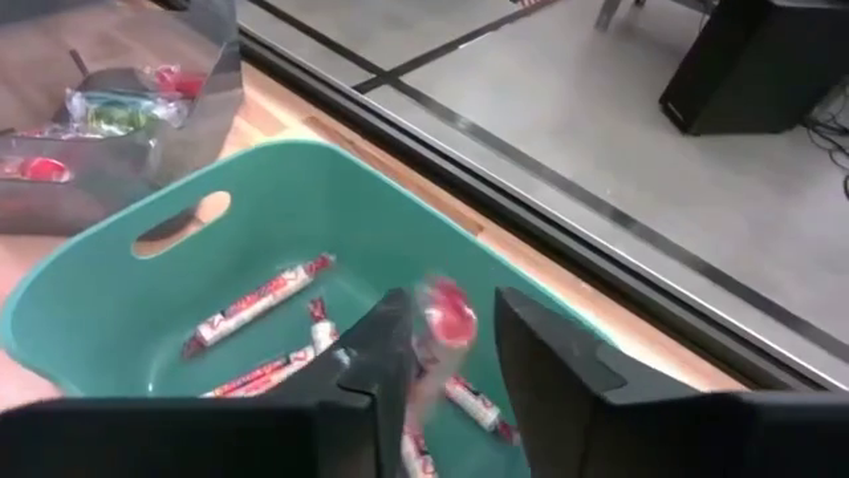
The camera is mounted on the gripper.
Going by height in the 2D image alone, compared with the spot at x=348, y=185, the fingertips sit lower.
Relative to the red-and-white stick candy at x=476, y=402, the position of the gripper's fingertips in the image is higher.
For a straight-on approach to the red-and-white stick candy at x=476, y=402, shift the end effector 1.6cm to the right and 9.4cm down.
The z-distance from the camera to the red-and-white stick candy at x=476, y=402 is 20.8cm.
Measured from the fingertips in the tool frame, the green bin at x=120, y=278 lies 13.7cm to the left, 2.4cm down and 6.4cm forward.
